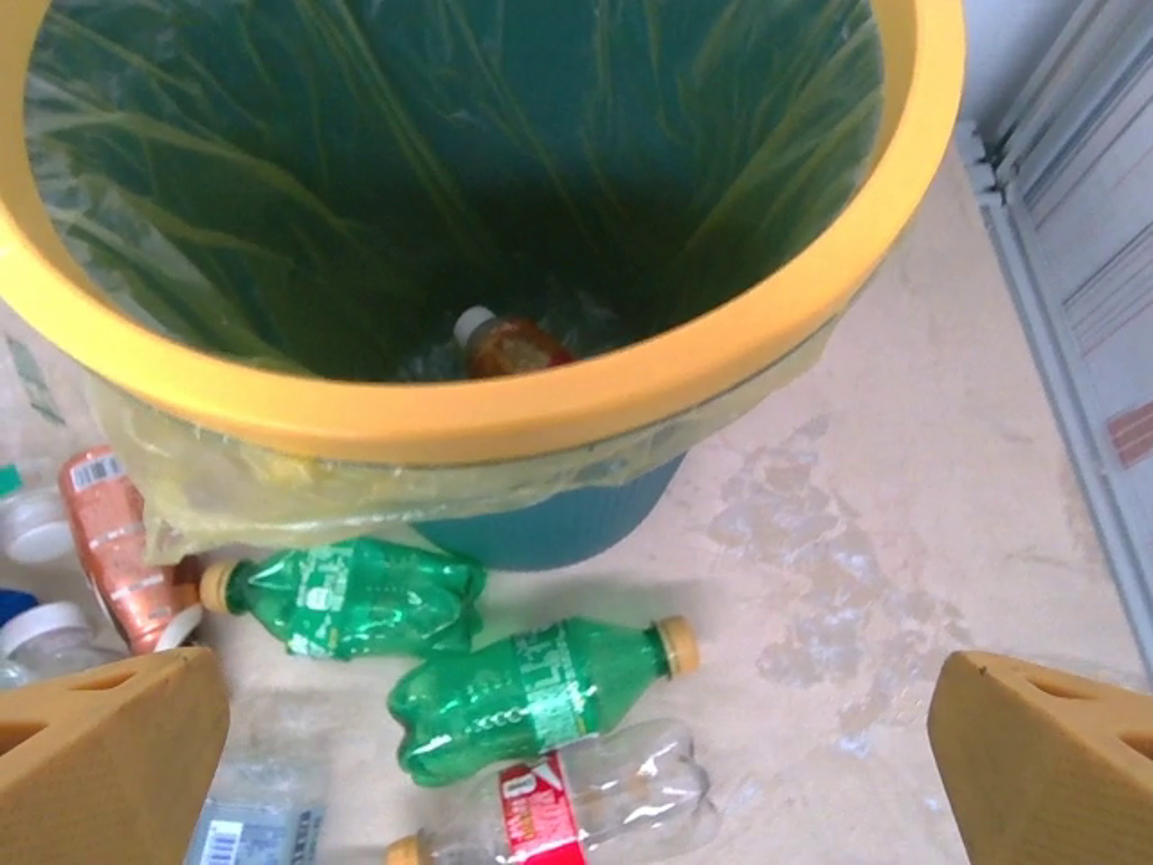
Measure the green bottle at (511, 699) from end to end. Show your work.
Physical size ≈ 15.3 cm
Endpoints: (406, 732), (696, 642)
Size in pixels = √((696 − 406)² + (732 − 642)²) = 304 px
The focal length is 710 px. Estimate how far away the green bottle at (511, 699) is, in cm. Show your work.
Distance = focal length × physical size ÷ size in pixels = 710 × 15.3 ÷ 304 = 35.7 cm
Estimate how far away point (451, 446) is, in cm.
14.6
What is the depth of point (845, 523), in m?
0.441
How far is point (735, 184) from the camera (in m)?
0.305
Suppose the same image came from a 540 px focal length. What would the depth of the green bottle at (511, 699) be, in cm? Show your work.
Distance = focal length × physical size ÷ size in pixels = 540 × 15.3 ÷ 304 = 27.2 cm
